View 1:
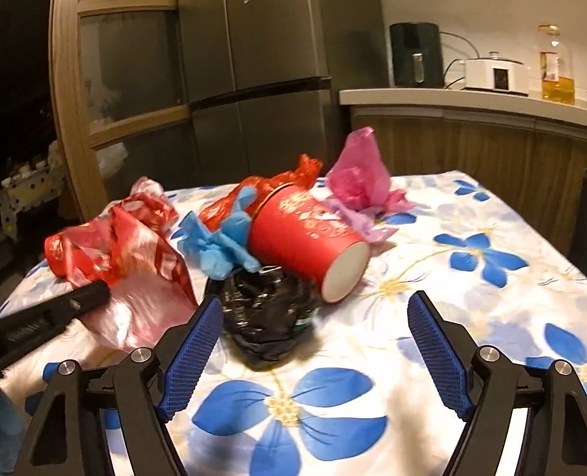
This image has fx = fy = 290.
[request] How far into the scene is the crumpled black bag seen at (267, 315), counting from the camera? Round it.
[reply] 16 centimeters
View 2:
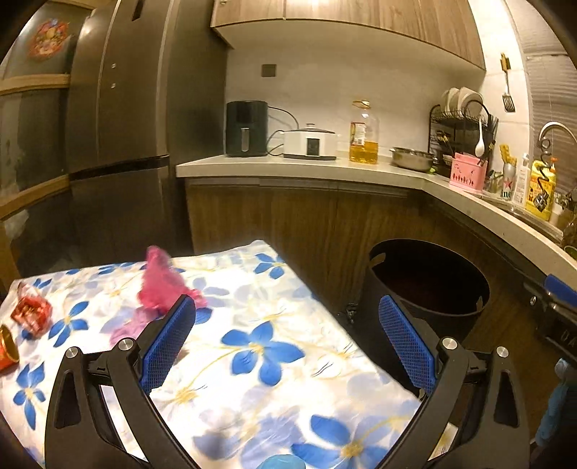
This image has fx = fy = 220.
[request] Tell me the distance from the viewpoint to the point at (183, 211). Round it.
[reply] 87 centimeters
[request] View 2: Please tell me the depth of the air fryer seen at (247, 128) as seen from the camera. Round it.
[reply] 98 centimeters
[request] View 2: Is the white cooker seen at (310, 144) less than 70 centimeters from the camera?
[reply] No
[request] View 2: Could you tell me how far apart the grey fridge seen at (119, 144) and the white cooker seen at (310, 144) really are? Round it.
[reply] 82 centimeters
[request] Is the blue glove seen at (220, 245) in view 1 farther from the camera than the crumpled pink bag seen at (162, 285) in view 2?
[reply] No
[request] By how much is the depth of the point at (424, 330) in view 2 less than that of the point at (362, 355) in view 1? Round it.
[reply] 9 centimeters
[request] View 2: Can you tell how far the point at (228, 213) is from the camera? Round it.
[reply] 87 centimeters
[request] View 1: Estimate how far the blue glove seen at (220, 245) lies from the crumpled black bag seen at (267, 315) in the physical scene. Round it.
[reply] 6 centimeters
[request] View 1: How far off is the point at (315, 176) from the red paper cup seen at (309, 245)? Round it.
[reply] 10 centimeters
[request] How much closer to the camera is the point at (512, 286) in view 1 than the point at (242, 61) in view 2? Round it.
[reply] 86 centimeters
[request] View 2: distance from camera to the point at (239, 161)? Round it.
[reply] 80 centimeters
